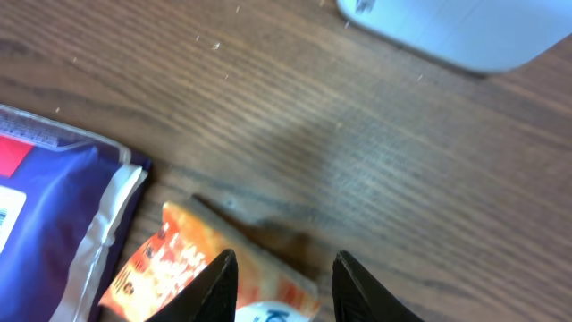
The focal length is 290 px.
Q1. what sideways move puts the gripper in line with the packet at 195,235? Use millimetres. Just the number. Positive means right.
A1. -35

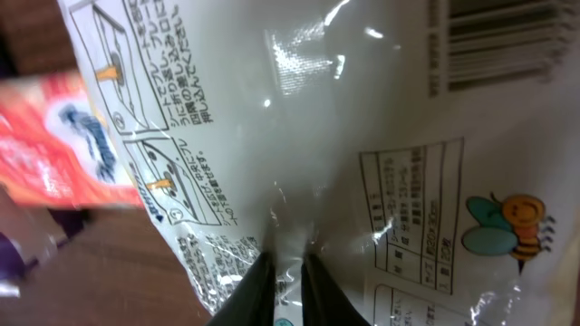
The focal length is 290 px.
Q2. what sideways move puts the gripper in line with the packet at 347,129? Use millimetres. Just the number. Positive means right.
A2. +18

